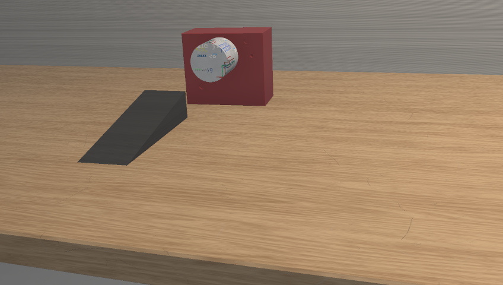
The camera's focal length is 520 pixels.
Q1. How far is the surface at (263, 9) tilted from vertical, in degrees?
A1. 0 degrees

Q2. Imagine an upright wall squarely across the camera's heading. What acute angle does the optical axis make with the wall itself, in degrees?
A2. 70 degrees

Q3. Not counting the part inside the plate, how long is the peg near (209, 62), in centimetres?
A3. 5.0 cm

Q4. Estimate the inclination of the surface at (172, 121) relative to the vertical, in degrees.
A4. 0 degrees

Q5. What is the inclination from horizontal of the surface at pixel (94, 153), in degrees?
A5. 12 degrees

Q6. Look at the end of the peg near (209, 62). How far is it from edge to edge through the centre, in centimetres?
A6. 4.9 cm

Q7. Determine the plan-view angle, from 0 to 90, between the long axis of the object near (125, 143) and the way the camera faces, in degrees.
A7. 16 degrees

